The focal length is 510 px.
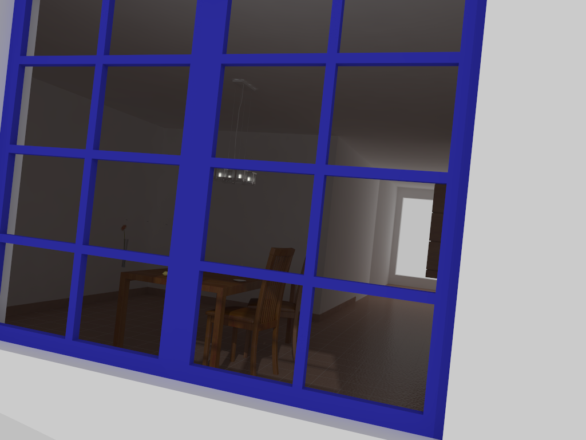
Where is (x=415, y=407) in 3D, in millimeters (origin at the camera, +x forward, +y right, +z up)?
(3760, 905, -1389)

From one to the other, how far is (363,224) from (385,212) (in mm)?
2644

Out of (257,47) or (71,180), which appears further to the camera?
(71,180)

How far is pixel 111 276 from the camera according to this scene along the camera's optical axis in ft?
22.3

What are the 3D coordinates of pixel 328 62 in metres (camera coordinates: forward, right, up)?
(1.53, 0.11, 0.48)

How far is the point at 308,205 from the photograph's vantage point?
22.6 feet

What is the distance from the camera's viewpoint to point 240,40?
3557 mm

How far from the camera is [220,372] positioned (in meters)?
1.60

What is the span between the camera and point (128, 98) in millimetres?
5853

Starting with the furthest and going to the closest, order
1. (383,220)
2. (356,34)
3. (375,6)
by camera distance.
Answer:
1. (383,220)
2. (356,34)
3. (375,6)

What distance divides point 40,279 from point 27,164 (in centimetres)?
129

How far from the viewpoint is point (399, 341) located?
6.07m

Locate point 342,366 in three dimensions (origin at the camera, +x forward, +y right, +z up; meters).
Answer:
(4.69, 0.46, -1.35)

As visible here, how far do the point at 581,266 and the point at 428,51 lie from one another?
2509mm

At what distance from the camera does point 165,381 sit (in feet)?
5.32

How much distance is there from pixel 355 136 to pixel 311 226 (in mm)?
5370

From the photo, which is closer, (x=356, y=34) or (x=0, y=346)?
(x=0, y=346)

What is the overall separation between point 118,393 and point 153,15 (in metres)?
2.52

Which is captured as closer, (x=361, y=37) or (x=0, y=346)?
(x=0, y=346)

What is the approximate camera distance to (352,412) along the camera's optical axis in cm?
146

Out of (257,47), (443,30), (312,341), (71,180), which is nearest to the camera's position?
(443,30)

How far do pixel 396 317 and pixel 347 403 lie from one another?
6565 mm

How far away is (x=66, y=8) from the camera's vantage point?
3.31 meters
